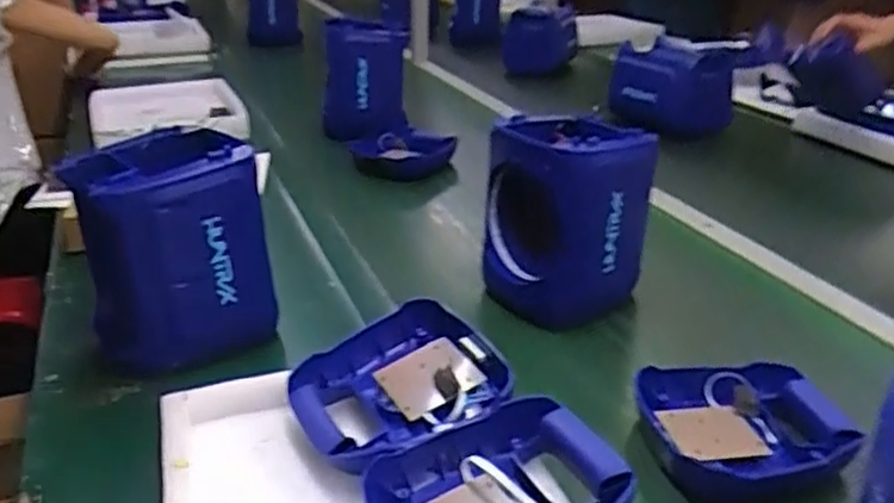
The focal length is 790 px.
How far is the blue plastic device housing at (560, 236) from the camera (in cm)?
98.0
